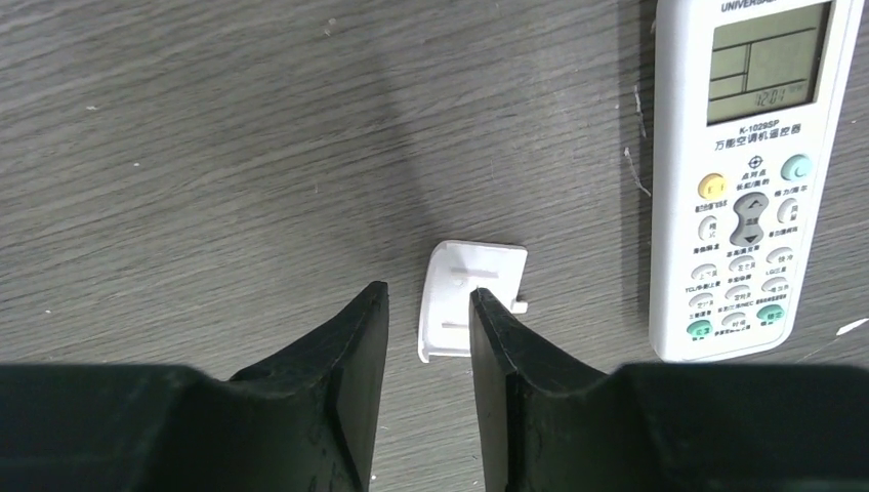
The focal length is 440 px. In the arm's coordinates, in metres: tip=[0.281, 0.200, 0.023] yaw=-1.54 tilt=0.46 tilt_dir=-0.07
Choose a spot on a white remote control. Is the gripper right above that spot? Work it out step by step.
White remote control: pixel (752, 55)
Spot straight below the gripper: (427, 281)
Offset right in the picture ~ 0.086 m
Offset up in the picture ~ 0.075 m
Picture right, in the arm's axes = (cos(yaw), sin(yaw)) = (cos(-1.54), sin(-1.54)) = (0.031, -1.000)
Picture up, in the arm's axes = (-sin(yaw), cos(yaw)) = (1.000, 0.031)
Move = offset right * picture right + offset up * picture up = 0.086 * (0.031, -1.000) + 0.075 * (1.000, 0.031) = (0.078, -0.084) m
Goal = tip + move = (0.281, 0.200) + (0.078, -0.084) = (0.359, 0.116) m
Distance to move = sqrt(0.078**2 + (-0.084)**2) = 0.115 m
Lined up (within 0.02 m)? 0.115 >= 0.02, so no
